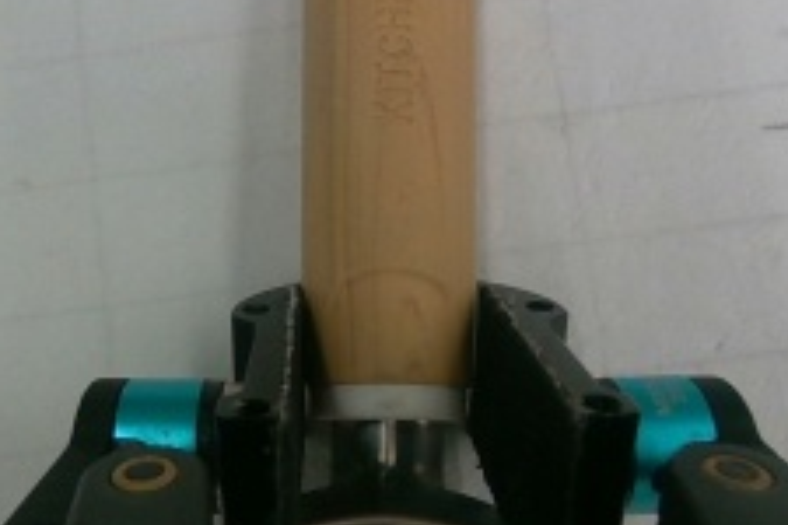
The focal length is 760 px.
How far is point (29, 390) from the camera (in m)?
0.111
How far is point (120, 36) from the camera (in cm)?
11.6
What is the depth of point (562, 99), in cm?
11.2
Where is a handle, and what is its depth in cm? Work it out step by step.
Position in the image: (386, 71)
Edges: (306, 145), (471, 145)
Span in the image = 471 - 306 = 165 px
Real span: about 1.9 cm
Distance from the camera = focal length * real span / span in the image = 760 * 1.9 / 165 = 8.8 cm
